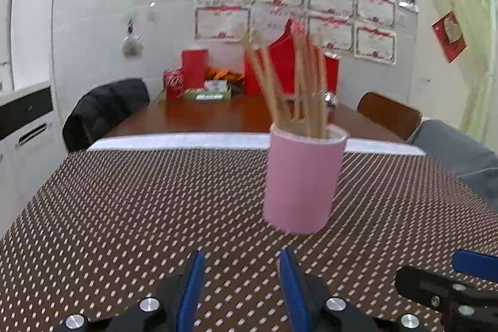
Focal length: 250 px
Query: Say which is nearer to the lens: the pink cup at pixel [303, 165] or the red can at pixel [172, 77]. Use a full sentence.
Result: Of the pink cup at pixel [303, 165] and the red can at pixel [172, 77], the camera is closer to the pink cup.
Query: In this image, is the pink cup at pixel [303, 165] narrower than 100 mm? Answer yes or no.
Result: yes
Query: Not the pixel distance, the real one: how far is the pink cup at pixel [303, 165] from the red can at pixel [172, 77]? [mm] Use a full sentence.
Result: In the real scene, the pink cup at pixel [303, 165] and the red can at pixel [172, 77] are separated by 784 mm, point to point.
